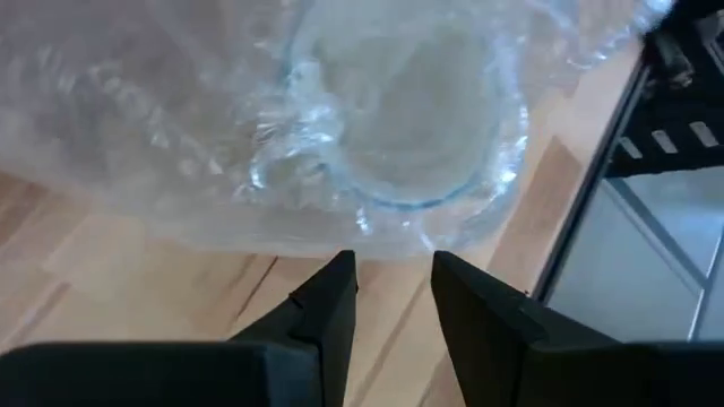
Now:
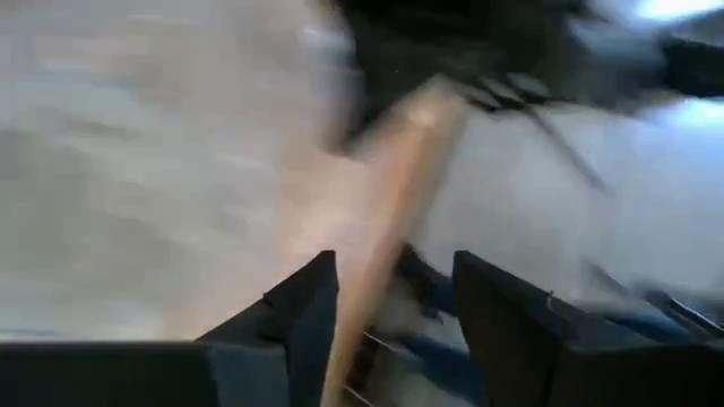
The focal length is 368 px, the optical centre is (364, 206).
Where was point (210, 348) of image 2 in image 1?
on the gripper
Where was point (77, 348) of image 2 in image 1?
on the gripper
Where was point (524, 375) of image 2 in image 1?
on the gripper
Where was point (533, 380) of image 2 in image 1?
on the gripper
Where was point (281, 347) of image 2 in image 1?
on the gripper
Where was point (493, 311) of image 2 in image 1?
on the gripper
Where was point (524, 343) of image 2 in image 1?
on the gripper
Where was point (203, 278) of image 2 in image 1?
hidden
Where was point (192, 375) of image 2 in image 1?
on the gripper
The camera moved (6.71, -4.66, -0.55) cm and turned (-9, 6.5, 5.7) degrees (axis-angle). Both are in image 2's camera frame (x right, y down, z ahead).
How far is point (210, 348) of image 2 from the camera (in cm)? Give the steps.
Match in image 1: it moves with the camera, so can't triangulate
Estimated depth ≈ 3.5 cm
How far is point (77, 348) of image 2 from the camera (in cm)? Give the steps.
Match in image 1: it moves with the camera, so can't triangulate
Estimated depth ≈ 3.4 cm
